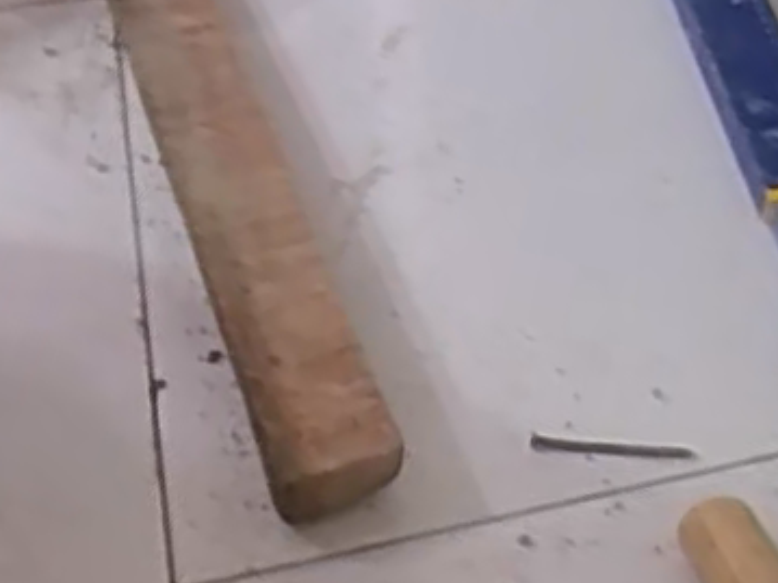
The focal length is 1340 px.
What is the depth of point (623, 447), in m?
0.58
